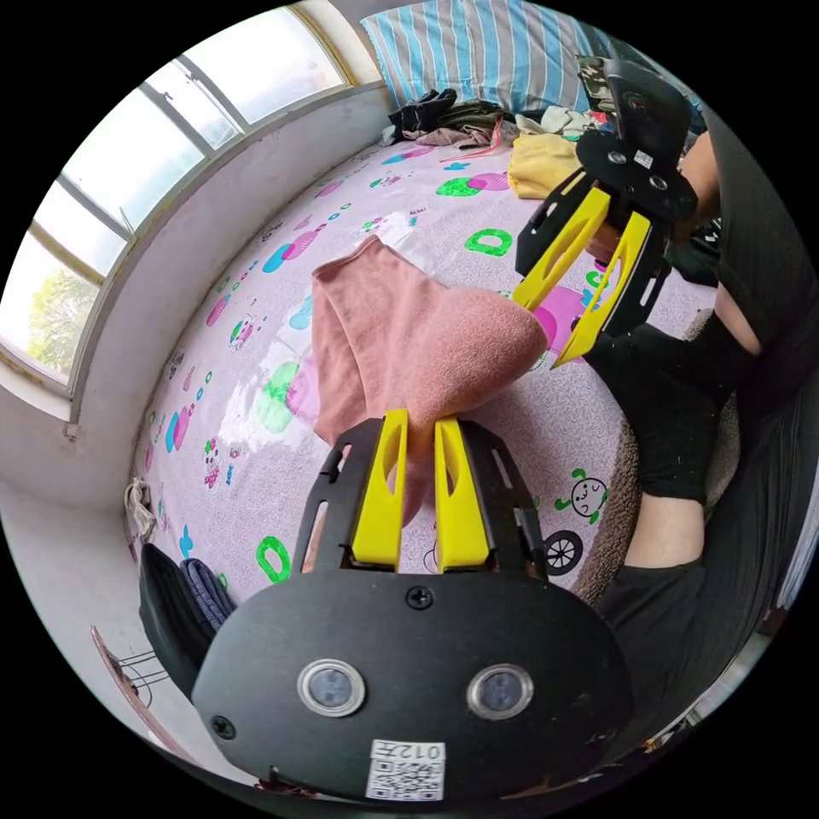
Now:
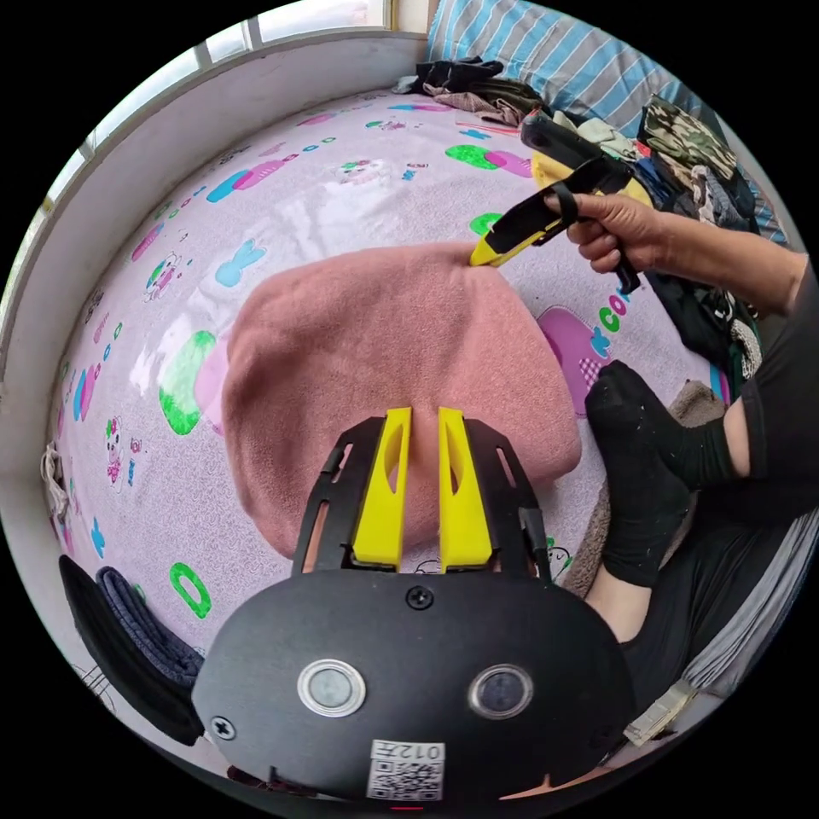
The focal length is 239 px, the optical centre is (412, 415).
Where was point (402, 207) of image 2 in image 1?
[412, 249]
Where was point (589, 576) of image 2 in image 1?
[627, 500]
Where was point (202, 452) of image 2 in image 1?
[294, 440]
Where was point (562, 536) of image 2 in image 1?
[592, 466]
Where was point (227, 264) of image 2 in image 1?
[297, 315]
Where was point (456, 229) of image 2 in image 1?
[455, 252]
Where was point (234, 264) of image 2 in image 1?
[302, 314]
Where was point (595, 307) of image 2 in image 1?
[581, 274]
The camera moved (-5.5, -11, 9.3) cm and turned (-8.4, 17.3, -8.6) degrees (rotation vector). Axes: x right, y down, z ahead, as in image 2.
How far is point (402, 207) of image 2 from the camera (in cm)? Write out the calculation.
In image 1: (412, 249)
Lens distortion: too large to triangulate
Depth ≈ 35.2 cm
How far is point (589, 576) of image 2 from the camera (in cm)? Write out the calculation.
In image 1: (627, 500)
Lens distortion: too large to triangulate
Depth ≈ 22.8 cm
